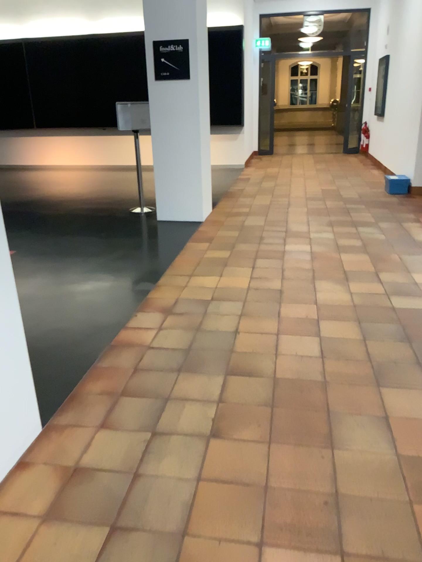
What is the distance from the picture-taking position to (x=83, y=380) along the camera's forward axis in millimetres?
2449

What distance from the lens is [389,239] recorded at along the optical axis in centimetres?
472

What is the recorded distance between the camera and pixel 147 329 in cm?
298

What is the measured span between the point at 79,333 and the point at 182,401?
1.01 m

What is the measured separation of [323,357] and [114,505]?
4.56 feet

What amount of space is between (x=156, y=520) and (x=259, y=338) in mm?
1403

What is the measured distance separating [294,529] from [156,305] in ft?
6.56

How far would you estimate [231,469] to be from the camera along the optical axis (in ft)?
5.96

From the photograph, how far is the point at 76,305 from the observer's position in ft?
11.0

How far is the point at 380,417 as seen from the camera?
2100 millimetres

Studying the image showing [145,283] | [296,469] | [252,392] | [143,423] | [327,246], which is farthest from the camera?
[327,246]

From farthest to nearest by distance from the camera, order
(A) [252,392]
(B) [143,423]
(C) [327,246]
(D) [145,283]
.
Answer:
(C) [327,246] → (D) [145,283] → (A) [252,392] → (B) [143,423]

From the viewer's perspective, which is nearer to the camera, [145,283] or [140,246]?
[145,283]

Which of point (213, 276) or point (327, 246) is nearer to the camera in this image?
point (213, 276)

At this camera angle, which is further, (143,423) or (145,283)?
(145,283)

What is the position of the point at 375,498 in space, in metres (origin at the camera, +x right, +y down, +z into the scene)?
(0.59, 0.80, 1.67)

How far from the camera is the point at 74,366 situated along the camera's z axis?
8.44 feet

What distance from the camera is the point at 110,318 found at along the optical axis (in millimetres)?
3150

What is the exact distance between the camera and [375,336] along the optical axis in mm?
2830

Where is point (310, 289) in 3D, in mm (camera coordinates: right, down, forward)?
(752, 113, 3535)

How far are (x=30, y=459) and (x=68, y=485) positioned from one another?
24 centimetres

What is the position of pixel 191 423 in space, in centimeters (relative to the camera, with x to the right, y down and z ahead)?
(-8, 66, 209)

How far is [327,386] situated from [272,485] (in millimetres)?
732
